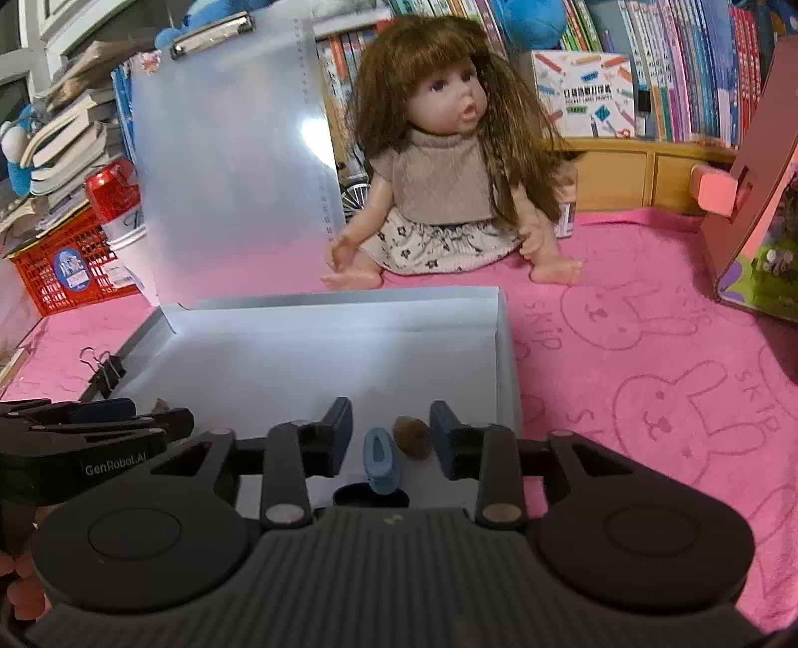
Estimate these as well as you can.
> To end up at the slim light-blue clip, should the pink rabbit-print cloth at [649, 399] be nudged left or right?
Left
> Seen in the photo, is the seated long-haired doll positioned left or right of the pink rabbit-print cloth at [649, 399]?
Left
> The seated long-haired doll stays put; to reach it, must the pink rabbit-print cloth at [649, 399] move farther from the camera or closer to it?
Farther
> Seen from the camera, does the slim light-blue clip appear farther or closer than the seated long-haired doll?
Closer
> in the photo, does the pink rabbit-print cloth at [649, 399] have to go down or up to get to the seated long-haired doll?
Up
